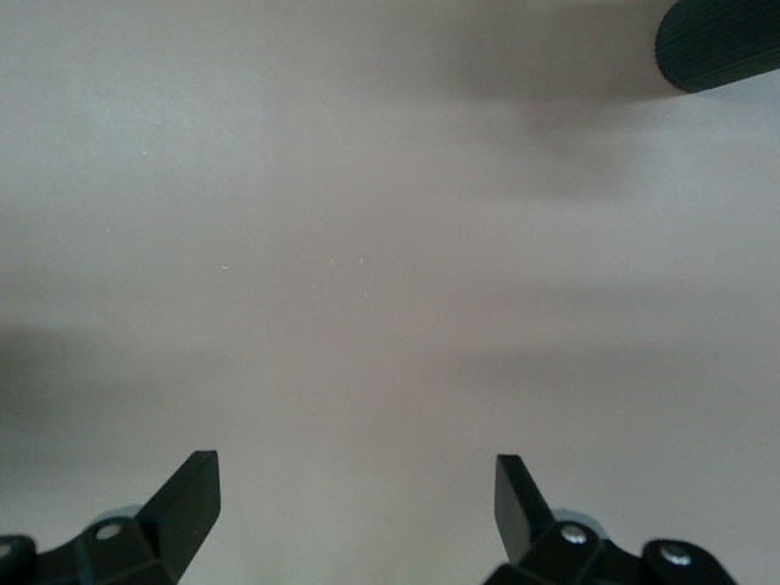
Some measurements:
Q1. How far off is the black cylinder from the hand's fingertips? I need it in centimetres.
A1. 45 centimetres

